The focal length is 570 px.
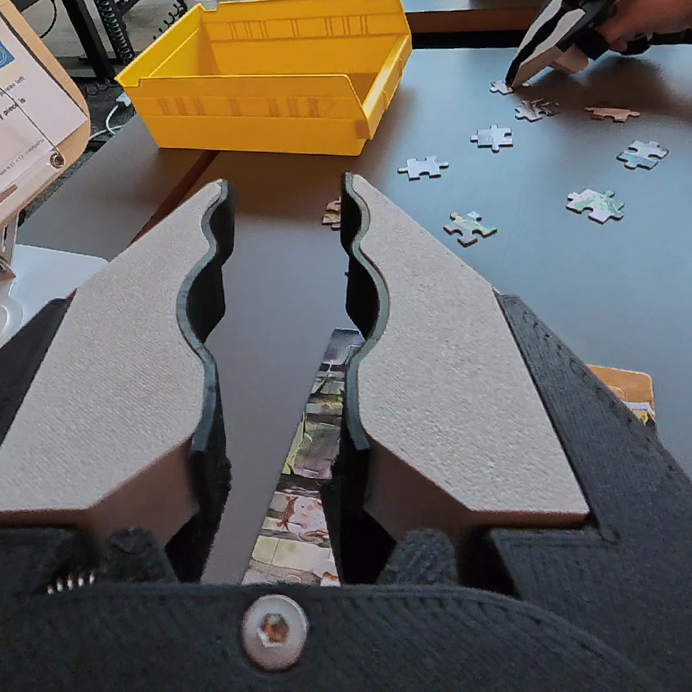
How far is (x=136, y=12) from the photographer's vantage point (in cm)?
304.2

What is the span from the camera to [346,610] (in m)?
0.057

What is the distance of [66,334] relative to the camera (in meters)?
0.085

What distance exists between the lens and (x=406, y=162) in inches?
22.69

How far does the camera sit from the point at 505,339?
0.295ft

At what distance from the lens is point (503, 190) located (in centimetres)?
52.9

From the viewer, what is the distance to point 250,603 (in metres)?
0.057

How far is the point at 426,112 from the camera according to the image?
0.628 meters

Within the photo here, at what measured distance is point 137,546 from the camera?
0.063 metres
